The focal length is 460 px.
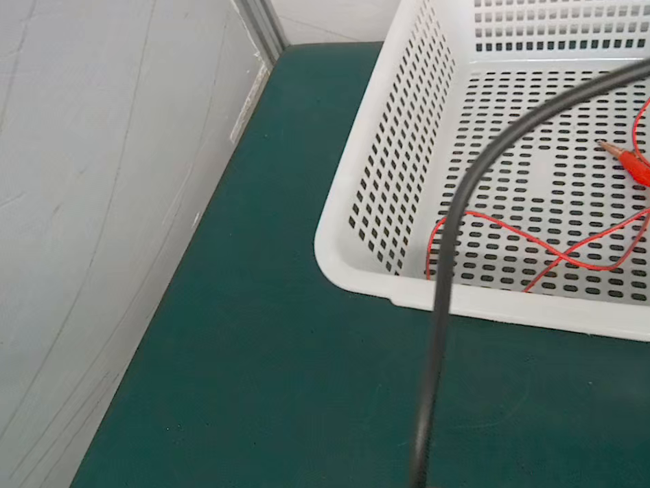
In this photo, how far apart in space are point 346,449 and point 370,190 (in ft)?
0.581

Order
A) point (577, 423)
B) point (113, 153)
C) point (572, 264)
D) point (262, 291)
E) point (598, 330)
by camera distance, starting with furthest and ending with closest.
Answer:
point (113, 153), point (262, 291), point (572, 264), point (577, 423), point (598, 330)

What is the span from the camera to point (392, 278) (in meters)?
0.268

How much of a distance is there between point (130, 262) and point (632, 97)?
1.635ft

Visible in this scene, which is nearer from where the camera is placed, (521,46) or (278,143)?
(521,46)

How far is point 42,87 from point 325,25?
33.3cm

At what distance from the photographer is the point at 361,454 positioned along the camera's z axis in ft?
1.072

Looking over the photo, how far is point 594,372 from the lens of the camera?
0.962ft

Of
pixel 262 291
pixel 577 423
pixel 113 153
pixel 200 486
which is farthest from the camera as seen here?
pixel 113 153

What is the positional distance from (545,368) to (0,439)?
41.0cm

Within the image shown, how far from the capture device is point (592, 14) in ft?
1.326

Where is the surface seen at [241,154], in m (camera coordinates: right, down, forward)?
(-0.088, -0.093, 0.547)

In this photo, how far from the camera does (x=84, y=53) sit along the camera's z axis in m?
0.435

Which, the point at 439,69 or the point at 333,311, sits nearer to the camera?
the point at 333,311

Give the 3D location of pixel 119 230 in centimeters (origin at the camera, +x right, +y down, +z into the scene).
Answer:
(-18.6, -1.1, 47.6)

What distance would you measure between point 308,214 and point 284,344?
0.125 meters

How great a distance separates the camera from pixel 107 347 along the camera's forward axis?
47.4 cm

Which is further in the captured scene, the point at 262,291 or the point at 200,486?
the point at 262,291

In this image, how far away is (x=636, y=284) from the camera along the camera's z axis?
0.308 meters

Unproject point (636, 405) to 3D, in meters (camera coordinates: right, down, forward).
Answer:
(0.207, 0.100, 0.273)

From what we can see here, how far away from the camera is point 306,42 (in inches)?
25.36

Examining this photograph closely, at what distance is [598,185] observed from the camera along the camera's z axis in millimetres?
360

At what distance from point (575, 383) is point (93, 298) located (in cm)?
41.2
